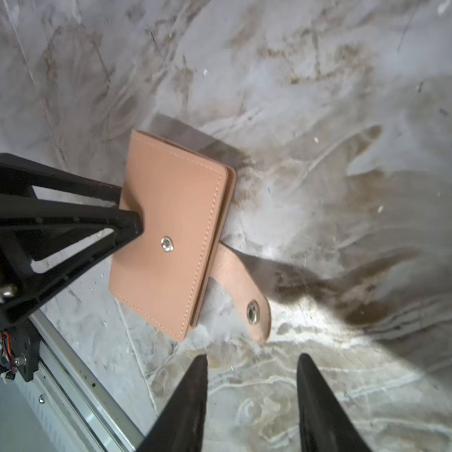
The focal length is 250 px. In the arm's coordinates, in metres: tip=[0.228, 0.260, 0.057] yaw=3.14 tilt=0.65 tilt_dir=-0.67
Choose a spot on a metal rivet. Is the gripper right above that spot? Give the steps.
Metal rivet: at (253, 309)
Spot straight below the gripper: (296, 324)
Gap right in the image ≈ -0.018 m
Gap up in the image ≈ 0.008 m
Image right, in the arm's axes = (cos(yaw), sin(yaw)) = (cos(3.14), sin(3.14)) = (-1.000, 0.002)
Image up, in the arm's axes = (-sin(yaw), cos(yaw)) = (-0.002, -1.000)
Move = gap right × image right + gap up × image up = -0.018 × (-1.000, 0.002) + 0.008 × (-0.002, -1.000) = (0.018, -0.008) m
Target = tip + move = (0.228, 0.260) + (0.018, -0.008) = (0.246, 0.252) m
Length of the move = √(0.018² + (-0.008)²) = 0.01970 m
Lined up (within 0.02 m)? 0.01970 < 0.02, so yes
